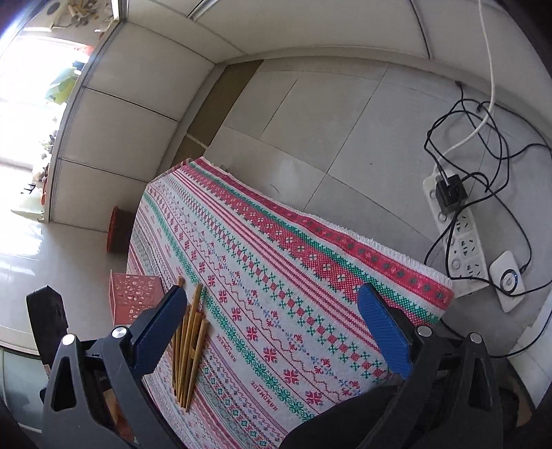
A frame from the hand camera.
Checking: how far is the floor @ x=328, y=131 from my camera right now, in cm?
The distance from the camera to the floor @ x=328, y=131 is 47.4 cm.
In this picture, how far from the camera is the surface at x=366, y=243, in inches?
From where the picture was taken, the surface at x=366, y=243 is about 6.1 in away.
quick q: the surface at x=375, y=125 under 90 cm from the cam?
yes
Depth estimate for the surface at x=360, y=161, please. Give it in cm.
Seen from the camera, the surface at x=360, y=161 lies at a depth of 41.2 cm.
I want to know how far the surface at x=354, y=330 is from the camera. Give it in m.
The distance from the camera to the surface at x=354, y=330 is 0.126 m.
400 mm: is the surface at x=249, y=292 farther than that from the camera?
no
